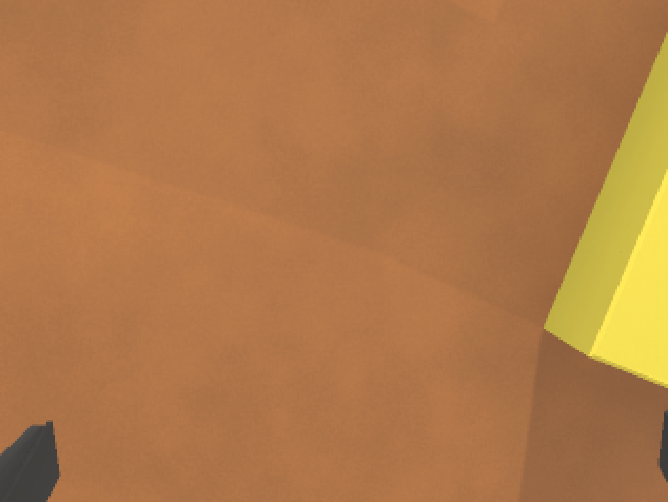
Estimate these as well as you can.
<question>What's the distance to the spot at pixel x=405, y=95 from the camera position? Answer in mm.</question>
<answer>around 233mm</answer>
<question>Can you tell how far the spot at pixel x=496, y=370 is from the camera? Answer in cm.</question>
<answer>around 24.5cm</answer>
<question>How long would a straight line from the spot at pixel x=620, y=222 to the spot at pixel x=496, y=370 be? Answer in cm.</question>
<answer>around 5.3cm</answer>
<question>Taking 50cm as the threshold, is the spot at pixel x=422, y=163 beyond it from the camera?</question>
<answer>no</answer>
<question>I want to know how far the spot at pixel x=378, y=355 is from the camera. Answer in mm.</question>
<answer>around 241mm</answer>
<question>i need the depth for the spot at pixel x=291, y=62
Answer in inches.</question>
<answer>around 9.0in</answer>
